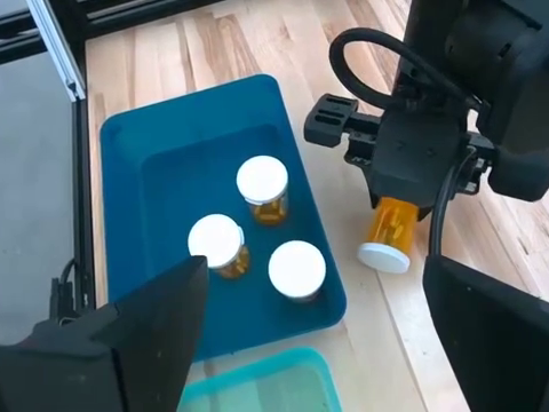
approach-axis distance from fingertips to the dark blue bin @ x=178, y=143	0.336 m.
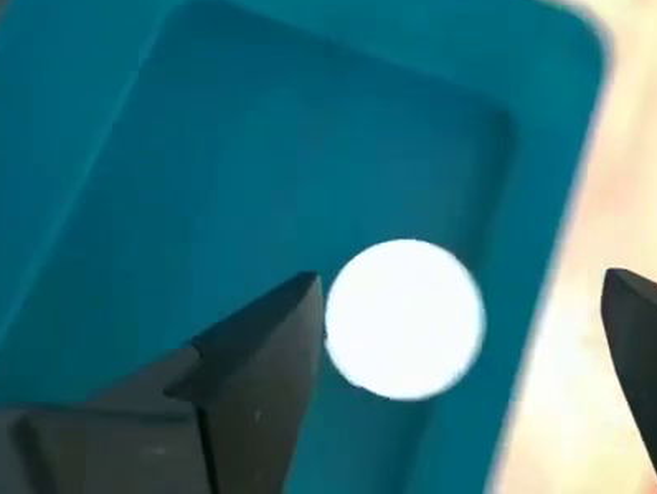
approach-axis distance from fingertips to the blue bin @ x=258, y=98	0.140 m.
